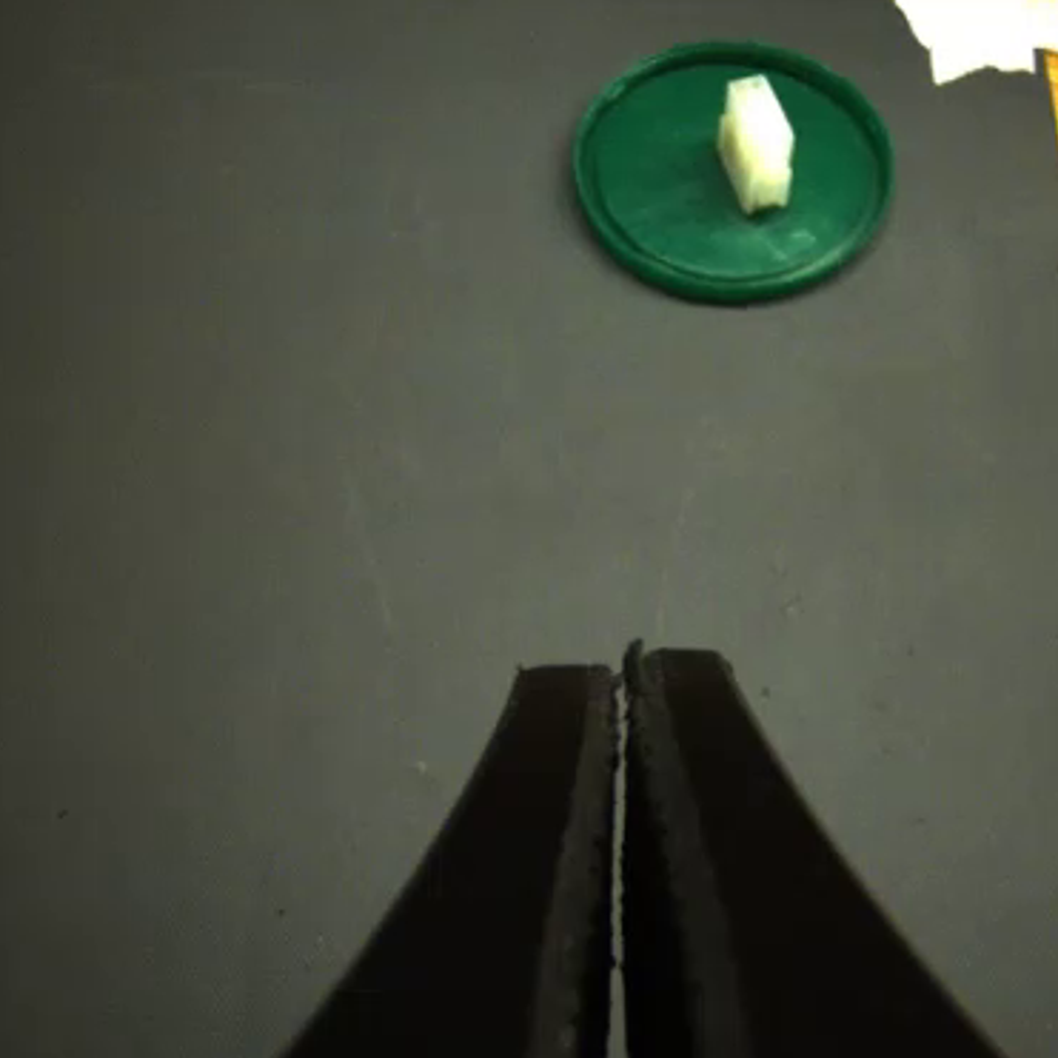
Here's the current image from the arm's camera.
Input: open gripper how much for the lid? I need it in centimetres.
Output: 7.4 cm
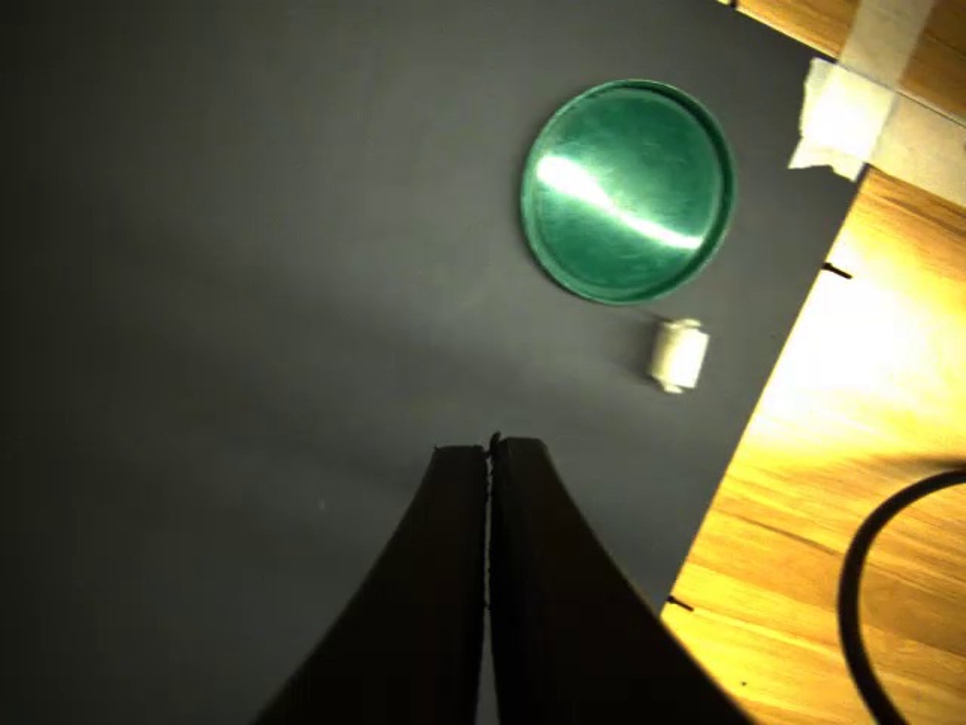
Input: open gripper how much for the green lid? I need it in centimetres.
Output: 7.6 cm
